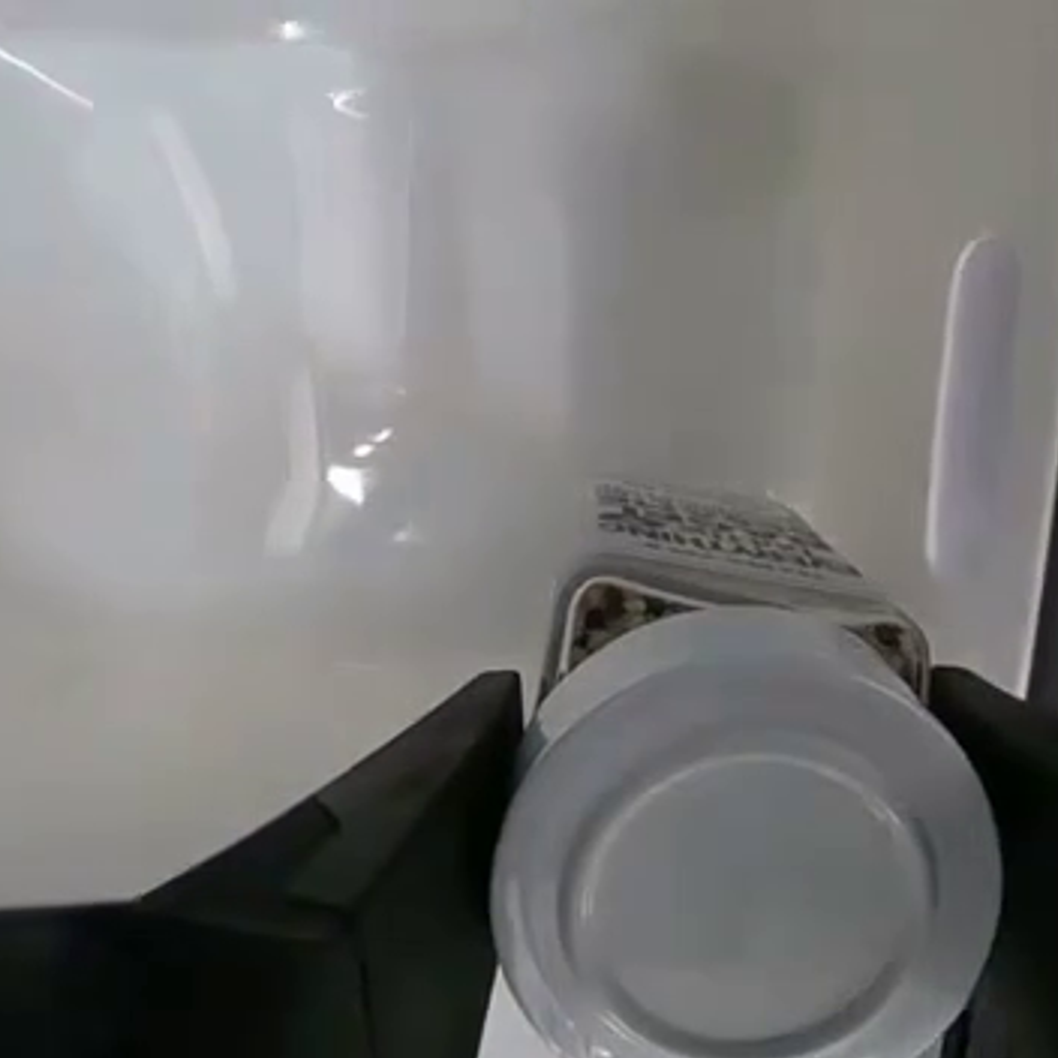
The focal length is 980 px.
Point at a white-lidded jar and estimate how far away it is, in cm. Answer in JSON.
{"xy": [752, 873], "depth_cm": 8.6}
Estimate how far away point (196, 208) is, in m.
0.191
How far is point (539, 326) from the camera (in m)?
0.205
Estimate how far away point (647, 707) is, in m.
0.083
